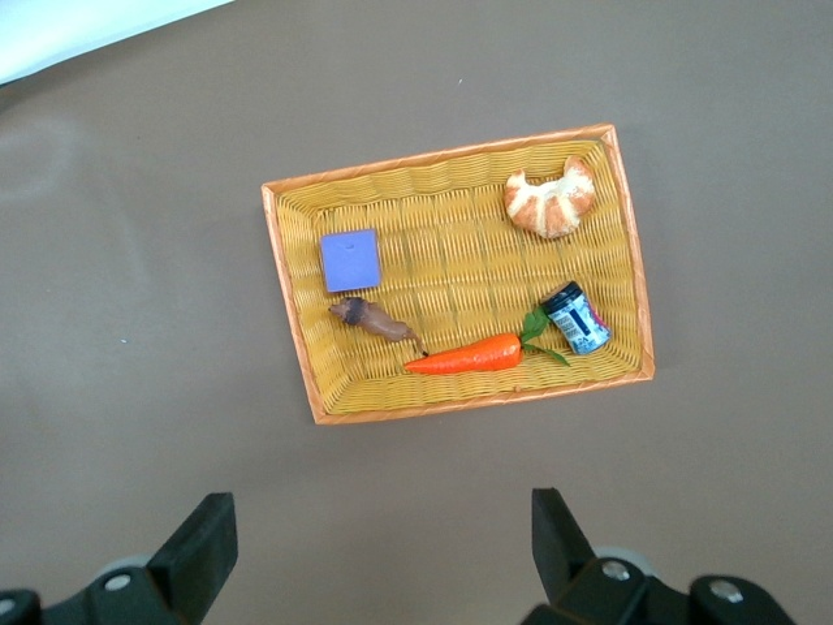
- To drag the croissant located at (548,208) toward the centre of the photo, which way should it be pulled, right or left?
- left
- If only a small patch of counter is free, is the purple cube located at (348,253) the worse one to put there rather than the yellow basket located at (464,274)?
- no
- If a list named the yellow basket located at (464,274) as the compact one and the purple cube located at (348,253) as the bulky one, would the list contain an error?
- yes
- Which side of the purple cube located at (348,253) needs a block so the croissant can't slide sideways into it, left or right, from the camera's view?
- right
